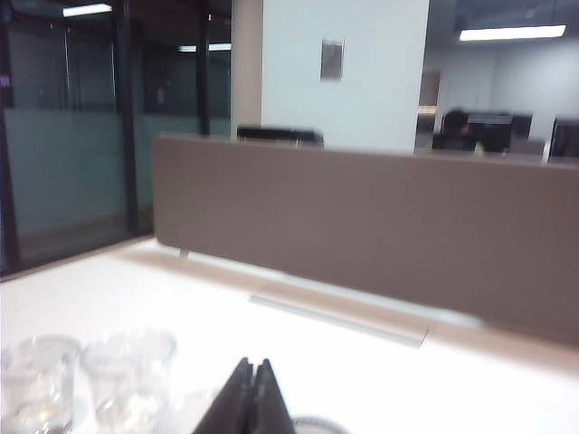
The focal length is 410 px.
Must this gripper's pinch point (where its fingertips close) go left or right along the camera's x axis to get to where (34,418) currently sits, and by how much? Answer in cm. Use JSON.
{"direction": "left", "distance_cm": 28.9}

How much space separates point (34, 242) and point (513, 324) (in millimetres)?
3054

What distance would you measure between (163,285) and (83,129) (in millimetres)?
2607

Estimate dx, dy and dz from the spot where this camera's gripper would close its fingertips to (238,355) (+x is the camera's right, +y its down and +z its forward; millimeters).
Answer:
(-86, 200, 602)

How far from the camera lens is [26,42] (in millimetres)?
2713

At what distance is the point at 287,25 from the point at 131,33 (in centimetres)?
153.6

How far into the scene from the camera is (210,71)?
12.222 ft

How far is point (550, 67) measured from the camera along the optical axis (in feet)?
13.719

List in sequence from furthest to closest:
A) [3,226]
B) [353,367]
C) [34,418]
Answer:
[3,226], [353,367], [34,418]

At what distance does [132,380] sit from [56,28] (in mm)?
3226

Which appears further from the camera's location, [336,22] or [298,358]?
[336,22]

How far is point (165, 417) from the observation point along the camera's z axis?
1.219 feet

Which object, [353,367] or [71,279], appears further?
[71,279]

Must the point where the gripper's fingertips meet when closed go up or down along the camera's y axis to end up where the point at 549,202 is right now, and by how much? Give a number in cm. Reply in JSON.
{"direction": "up", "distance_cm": 5.9}

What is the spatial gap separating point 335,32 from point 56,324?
224.3 cm

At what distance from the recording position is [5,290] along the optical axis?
0.910m

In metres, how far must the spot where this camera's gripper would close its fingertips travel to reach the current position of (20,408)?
0.505

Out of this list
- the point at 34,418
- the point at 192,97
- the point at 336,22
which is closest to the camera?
the point at 34,418

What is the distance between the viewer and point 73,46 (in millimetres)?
2971

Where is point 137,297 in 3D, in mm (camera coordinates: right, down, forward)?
(-345, 180, 903)

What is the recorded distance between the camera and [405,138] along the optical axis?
2.730m

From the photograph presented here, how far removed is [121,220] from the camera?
11.335ft

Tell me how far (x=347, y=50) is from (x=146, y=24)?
5.937 feet

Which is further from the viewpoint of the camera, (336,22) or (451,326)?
(336,22)

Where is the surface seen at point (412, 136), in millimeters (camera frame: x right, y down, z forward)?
(779, -529, 2735)

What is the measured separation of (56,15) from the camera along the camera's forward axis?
284.0 centimetres

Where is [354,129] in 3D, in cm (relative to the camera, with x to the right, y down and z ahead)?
(38.2, -55.2, 263.8)
